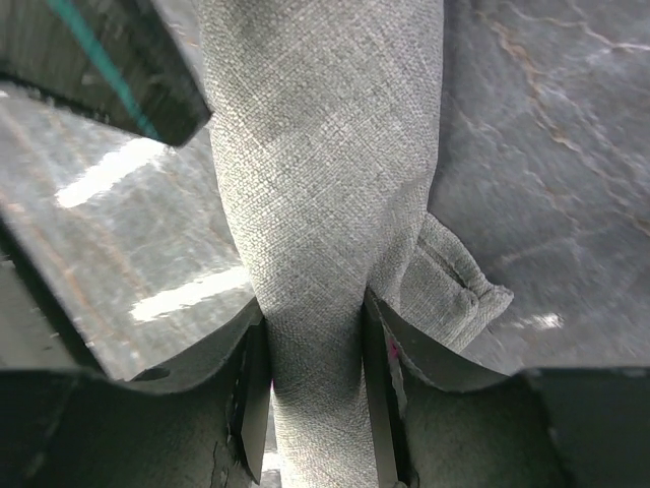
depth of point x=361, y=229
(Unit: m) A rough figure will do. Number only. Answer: 0.11
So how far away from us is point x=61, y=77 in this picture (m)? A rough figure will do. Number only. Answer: 0.06
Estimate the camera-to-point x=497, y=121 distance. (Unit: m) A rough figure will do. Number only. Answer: 0.12
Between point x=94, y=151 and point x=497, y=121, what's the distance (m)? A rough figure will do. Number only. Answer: 0.16
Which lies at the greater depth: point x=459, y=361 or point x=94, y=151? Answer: point x=94, y=151
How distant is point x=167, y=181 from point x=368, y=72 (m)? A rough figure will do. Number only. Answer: 0.11
